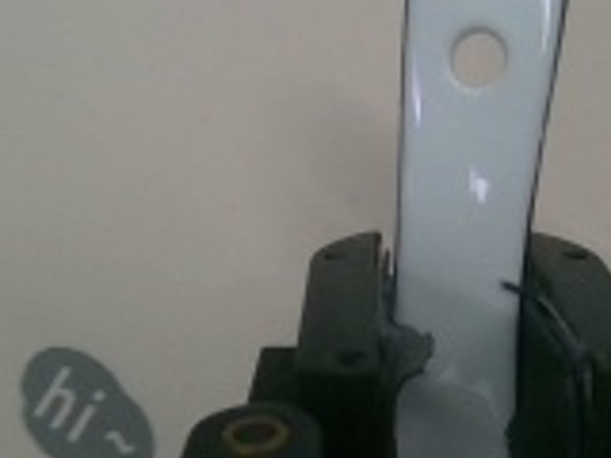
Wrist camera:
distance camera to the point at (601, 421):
71 mm
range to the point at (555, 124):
144 mm
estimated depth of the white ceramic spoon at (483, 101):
84 mm
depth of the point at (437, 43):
83 mm
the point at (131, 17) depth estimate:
179 mm
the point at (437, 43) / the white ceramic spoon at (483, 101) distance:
7 mm
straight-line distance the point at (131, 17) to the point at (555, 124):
92 mm
